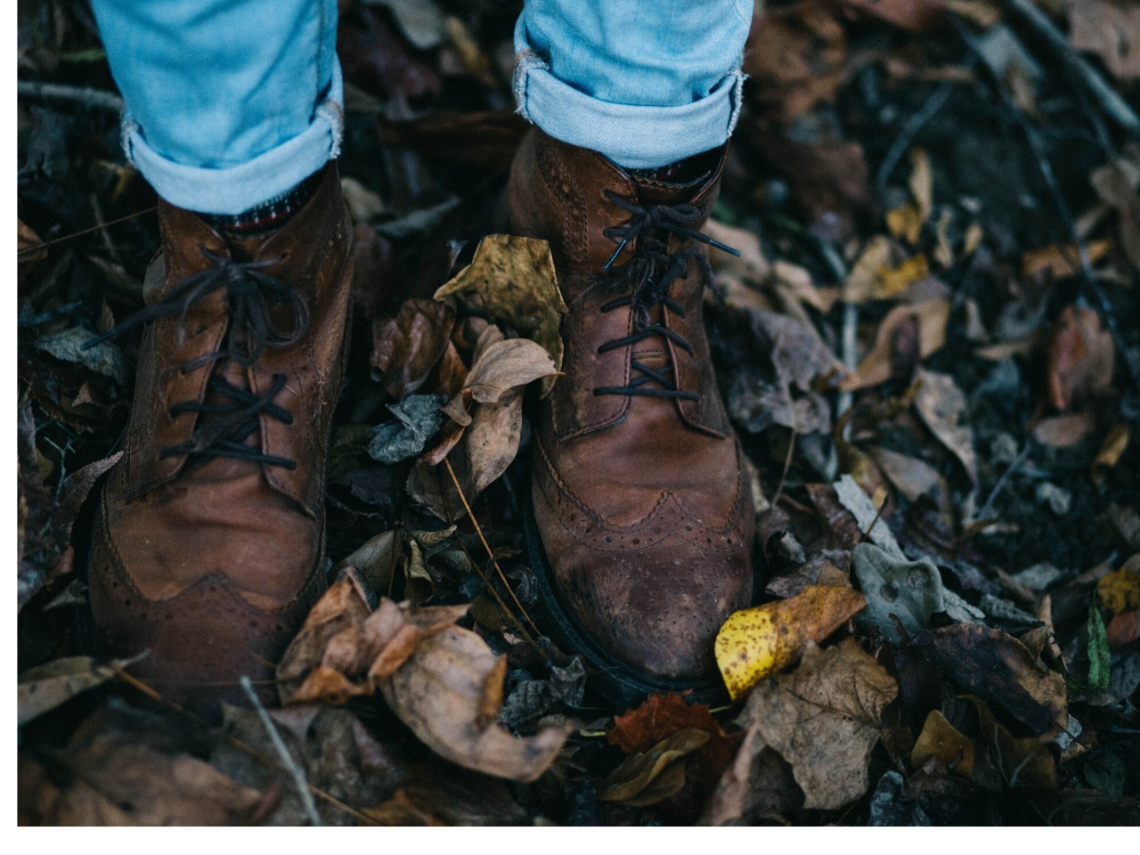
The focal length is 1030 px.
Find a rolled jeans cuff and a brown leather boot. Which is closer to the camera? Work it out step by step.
Rolled jeans cuff: pixel (625, 118), depth ~ 46.8 cm
Brown leather boot: pixel (631, 426), depth ~ 52.7 cm
Comparison: 46.8 < 52.7
Closer: rolled jeans cuff
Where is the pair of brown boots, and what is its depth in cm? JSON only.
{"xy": [280, 390], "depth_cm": 48.5}
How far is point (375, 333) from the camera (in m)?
0.555
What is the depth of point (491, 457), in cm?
52.4
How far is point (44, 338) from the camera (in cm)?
51.8
